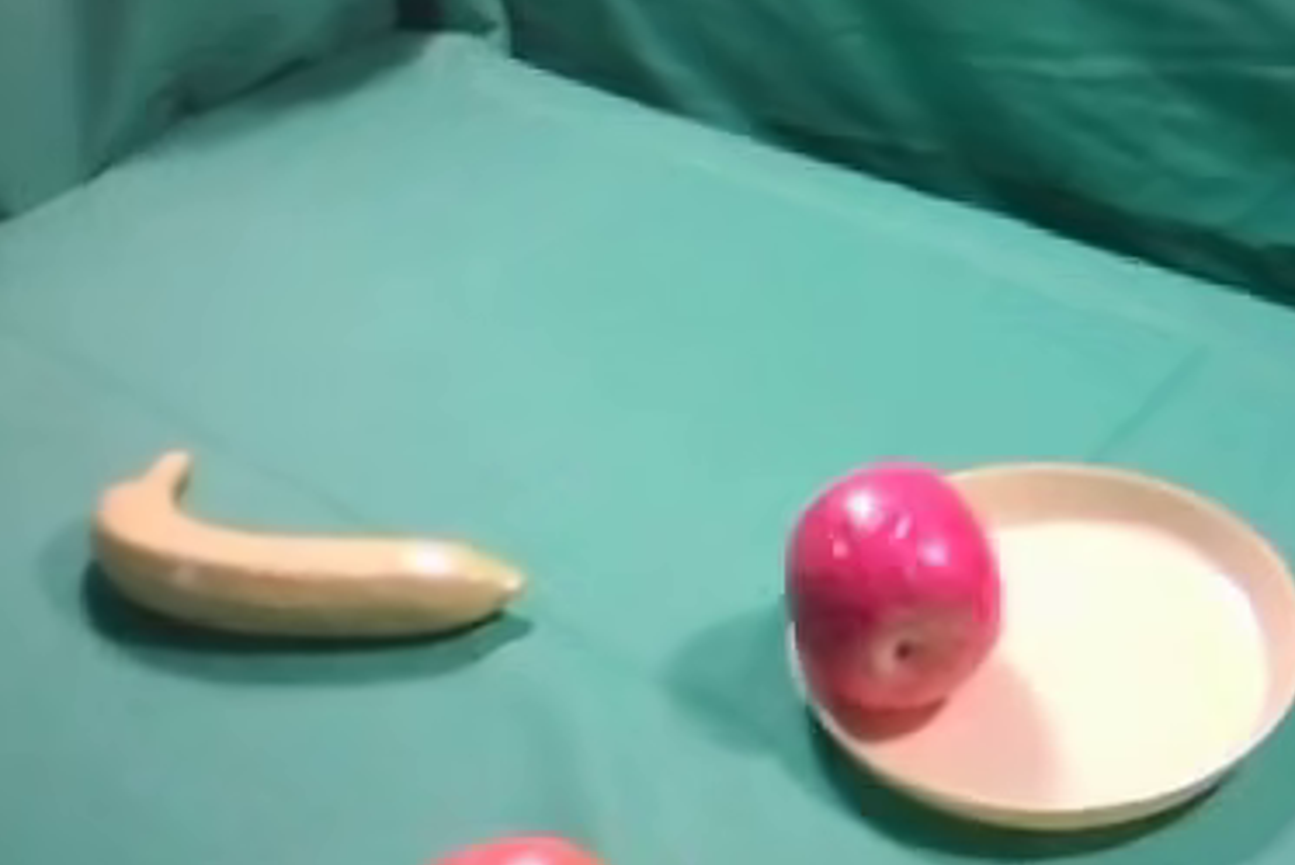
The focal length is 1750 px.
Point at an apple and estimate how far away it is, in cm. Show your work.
Pixel: (887, 564)
Edge pixels: (866, 470), (919, 707)
Size in pixels = sqrt((919 - 866)**2 + (707 - 470)**2) = 243 px
True size ~ 8.2 cm
Depth = focal length * true size / size in pixels = 1750 * 8.2 / 243 = 59.1 cm
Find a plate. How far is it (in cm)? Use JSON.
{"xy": [1150, 658], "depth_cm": 63.6}
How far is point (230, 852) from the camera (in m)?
0.581
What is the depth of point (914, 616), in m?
0.572
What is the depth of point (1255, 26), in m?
0.790
